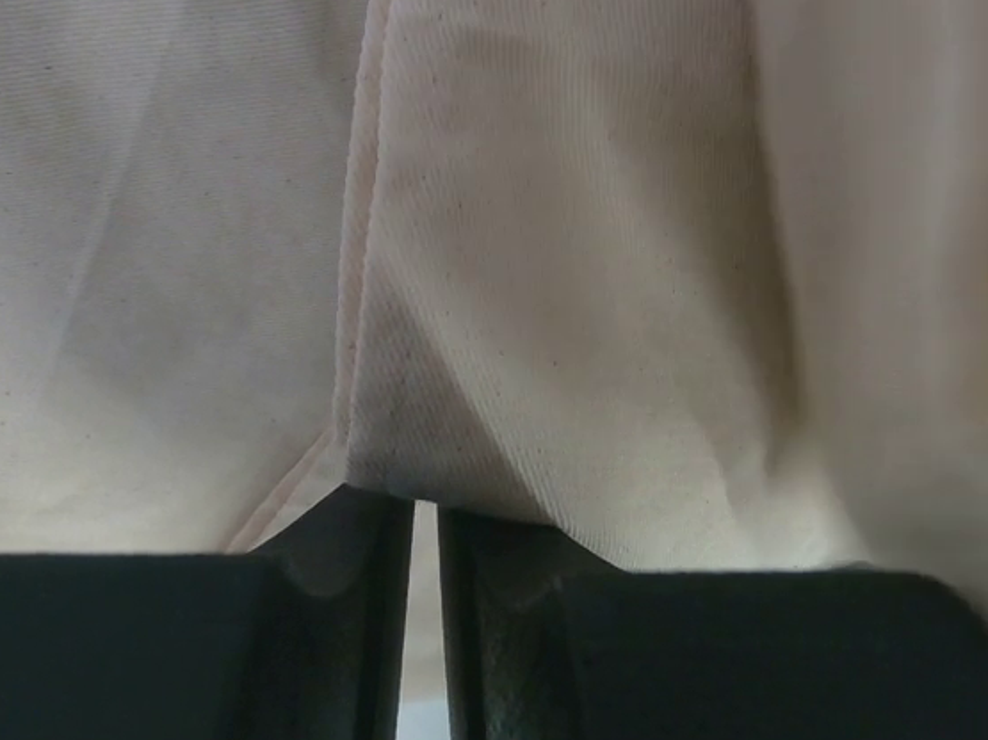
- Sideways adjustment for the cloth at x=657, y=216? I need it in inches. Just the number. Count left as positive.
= -1.7
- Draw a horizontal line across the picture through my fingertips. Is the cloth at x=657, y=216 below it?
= no
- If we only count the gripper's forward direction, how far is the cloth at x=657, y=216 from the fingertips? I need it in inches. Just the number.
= 0.8
